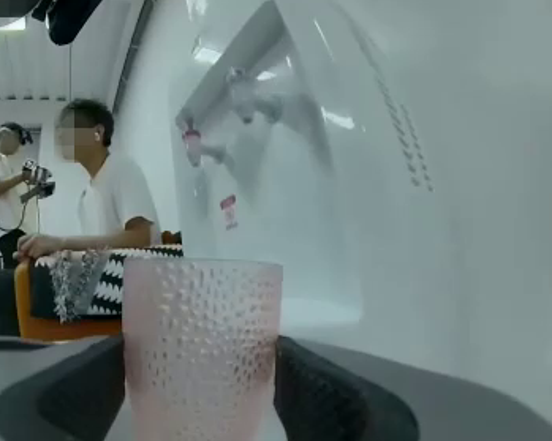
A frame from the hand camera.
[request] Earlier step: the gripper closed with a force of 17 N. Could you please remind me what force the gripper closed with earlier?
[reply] The gripper closed with a force of 17 N.
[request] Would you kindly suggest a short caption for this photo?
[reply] Gripper view of a workspace with two people
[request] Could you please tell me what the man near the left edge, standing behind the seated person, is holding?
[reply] He appears to be holding a dark handheld device that looks like a camera or a gripper.
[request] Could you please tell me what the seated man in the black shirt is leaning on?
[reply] His shirt is white, not black.
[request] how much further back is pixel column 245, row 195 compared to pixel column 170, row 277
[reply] 18.0 cm
